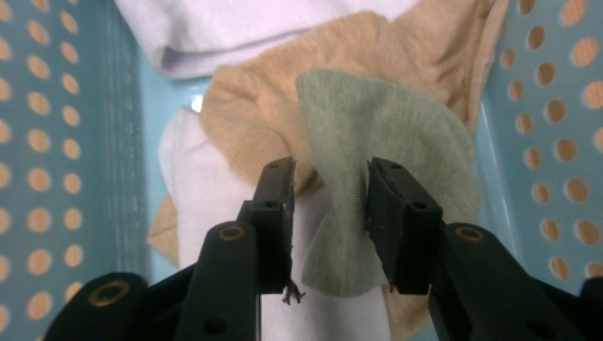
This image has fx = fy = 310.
From where this photo was taken, how far away is the spot at column 563, row 76, in metres? Roughly is fine. Leave out the unit. 0.11
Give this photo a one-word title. Laundry
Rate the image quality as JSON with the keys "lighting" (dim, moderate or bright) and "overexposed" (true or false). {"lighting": "moderate", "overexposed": false}
the depth at the spot at column 204, row 124, in metres? Roughly is fine. Leave out the unit. 0.14
What distance separates the tan sock seen at column 262, row 107 from the green sock seen at column 384, row 135, in metres? Roughly is fine. Leave out the unit. 0.06
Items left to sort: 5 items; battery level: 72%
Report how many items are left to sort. There are 5 items left to sort.
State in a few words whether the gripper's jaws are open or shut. Open, with a gap between
Looking at this photo, is the tan sock seen at column 262, row 107 or the green sock seen at column 384, row 135 farther from where the picture was taken? tan sock
